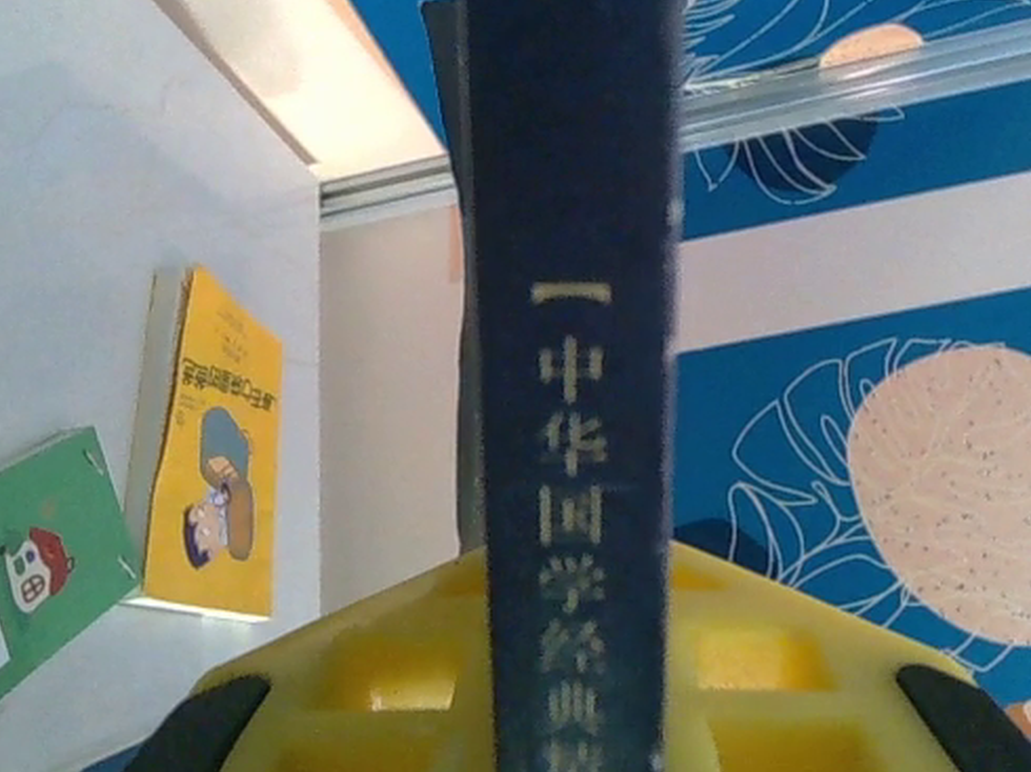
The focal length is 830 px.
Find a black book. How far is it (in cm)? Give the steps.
Position in the image: (571, 154)
Endpoints: (478, 331), (669, 335)
Size in the image = √((669 - 478)² + (335 - 331)²) = 191 px
Real size ≈ 1.1 cm
Distance from the camera = focal length × real size / size in the image = 830 × 1.1 / 191 = 4.8 cm
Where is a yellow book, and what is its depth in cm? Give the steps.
Position in the image: (205, 428)
Endpoints: (197, 611), (210, 275)
Size in the image = √((210 - 197)² + (611 - 275)²) = 336 px
Real size ≈ 21.4 cm
Distance from the camera = focal length × real size / size in the image = 830 × 21.4 / 336 = 52.9 cm
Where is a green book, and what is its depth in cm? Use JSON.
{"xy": [17, 560], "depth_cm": 37.3}
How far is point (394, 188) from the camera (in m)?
0.877
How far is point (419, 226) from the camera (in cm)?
88.1
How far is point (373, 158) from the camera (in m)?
0.853
